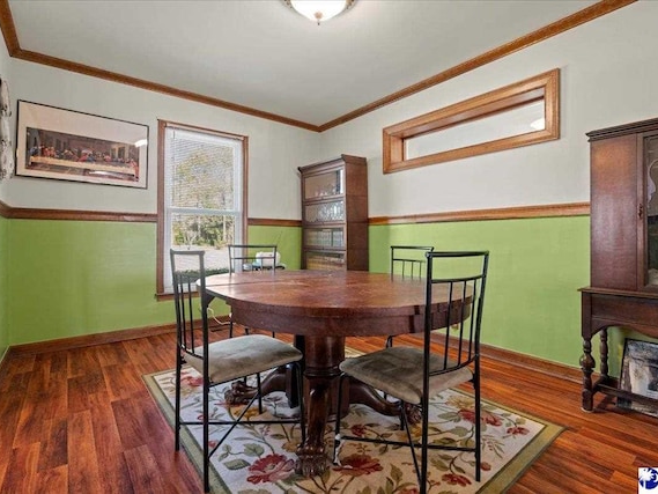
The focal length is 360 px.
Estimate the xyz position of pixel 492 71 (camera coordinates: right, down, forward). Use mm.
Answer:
(1344, -1445, 2904)

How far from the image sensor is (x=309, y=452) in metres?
1.50

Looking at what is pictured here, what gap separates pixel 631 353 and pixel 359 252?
2.50 meters

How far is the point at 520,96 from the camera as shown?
2780mm

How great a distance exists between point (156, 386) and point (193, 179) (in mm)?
2275

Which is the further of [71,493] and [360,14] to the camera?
[360,14]

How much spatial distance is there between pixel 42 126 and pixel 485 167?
12.3 feet

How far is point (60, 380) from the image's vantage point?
258cm

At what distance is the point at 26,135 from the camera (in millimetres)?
3082

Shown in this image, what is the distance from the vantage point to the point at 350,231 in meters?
3.95

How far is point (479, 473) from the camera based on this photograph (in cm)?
144

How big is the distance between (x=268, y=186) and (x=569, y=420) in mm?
3687

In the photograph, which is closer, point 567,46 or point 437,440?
point 437,440

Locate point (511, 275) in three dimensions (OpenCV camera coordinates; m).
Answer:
(1.45, 0.23, 2.79)

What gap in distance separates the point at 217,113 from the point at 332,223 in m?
1.76

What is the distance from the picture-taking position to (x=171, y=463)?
5.26 feet

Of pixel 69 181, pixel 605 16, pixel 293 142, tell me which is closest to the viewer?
pixel 605 16

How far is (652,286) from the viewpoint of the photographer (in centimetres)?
183

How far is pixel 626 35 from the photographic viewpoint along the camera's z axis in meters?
2.18

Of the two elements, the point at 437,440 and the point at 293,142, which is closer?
the point at 437,440

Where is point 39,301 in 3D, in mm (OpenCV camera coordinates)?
(-2420, 456, 3147)

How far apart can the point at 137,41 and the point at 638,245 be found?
144 inches

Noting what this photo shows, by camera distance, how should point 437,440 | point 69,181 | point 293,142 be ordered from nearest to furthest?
point 437,440
point 69,181
point 293,142
